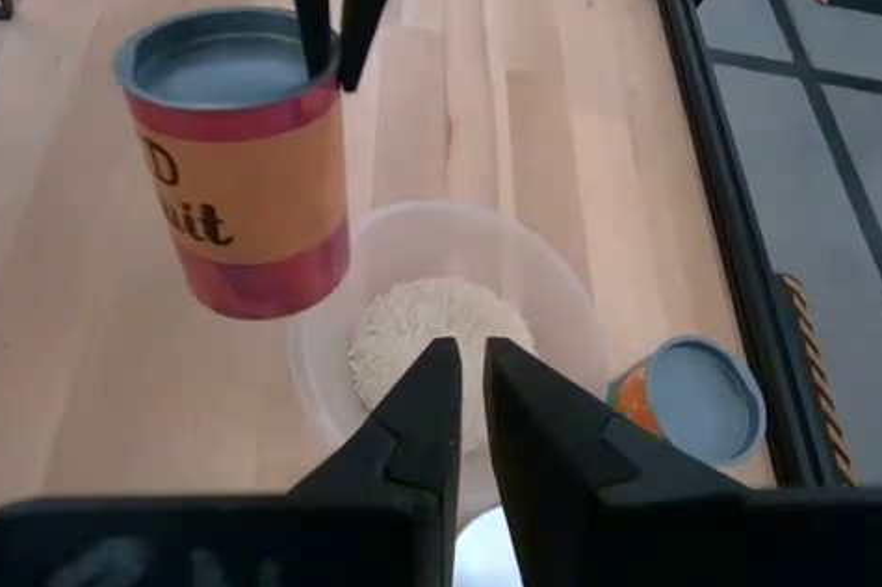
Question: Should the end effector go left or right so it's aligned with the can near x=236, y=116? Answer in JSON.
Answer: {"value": "left"}

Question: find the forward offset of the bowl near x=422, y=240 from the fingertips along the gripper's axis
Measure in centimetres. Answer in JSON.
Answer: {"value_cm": 24.2}

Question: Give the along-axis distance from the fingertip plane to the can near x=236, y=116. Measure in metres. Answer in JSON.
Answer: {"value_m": 0.068}

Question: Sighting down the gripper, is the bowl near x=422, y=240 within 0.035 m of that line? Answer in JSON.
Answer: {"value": false}

